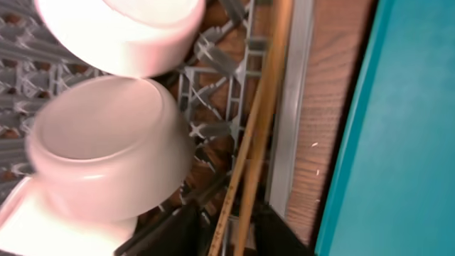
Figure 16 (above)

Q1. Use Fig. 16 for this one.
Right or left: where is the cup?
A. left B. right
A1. A

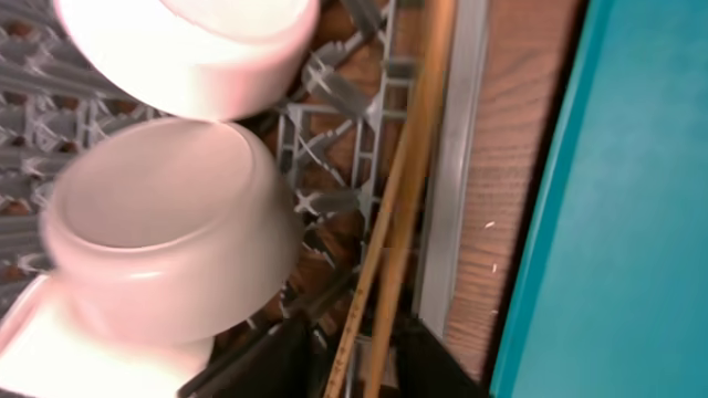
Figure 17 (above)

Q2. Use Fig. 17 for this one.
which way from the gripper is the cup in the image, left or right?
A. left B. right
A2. A

